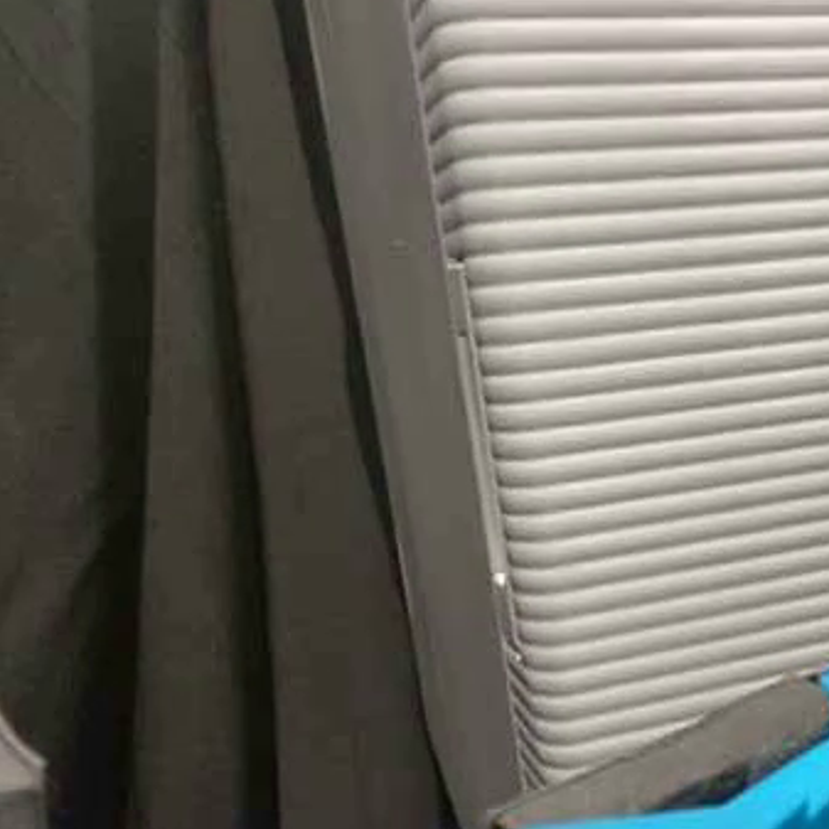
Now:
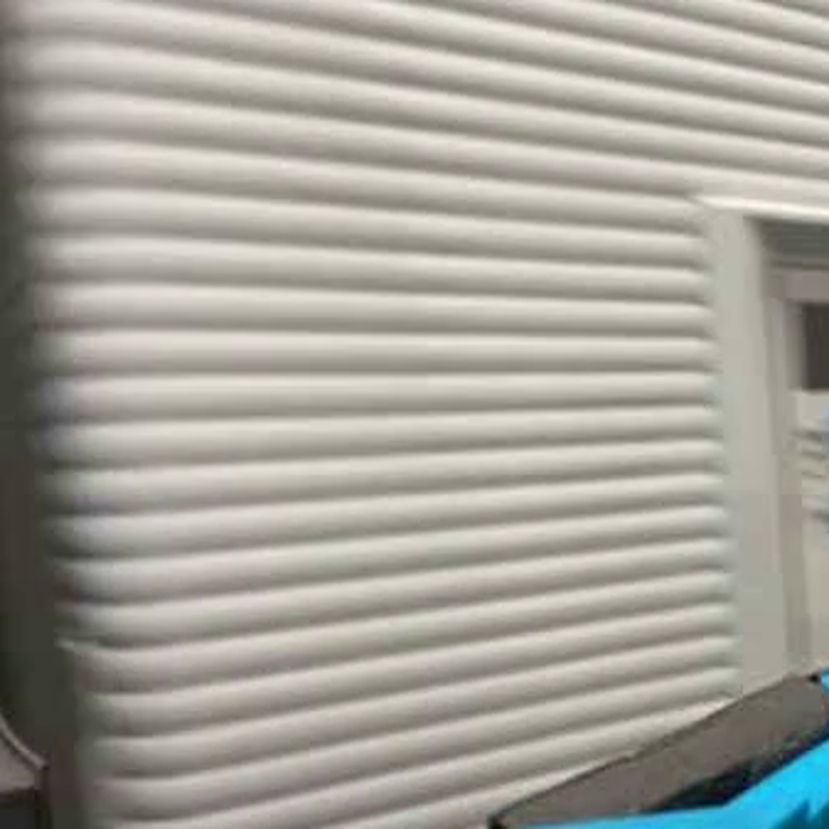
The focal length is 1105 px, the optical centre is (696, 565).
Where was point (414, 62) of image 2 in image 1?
out of view
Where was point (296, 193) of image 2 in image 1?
out of view
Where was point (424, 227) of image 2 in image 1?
out of view
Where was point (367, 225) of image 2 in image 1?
out of view
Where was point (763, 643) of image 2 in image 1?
out of view
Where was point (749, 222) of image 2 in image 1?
out of view
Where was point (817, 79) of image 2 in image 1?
out of view
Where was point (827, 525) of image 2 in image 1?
out of view
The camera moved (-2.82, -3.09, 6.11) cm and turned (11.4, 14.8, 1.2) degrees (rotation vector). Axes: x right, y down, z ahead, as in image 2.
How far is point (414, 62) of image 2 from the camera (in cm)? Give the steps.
In image 1: out of view, so can't triangulate
Depth by eye ≈ 18.8 cm
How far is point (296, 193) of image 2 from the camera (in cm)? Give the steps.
In image 1: out of view, so can't triangulate
Depth by eye ≈ 17.8 cm
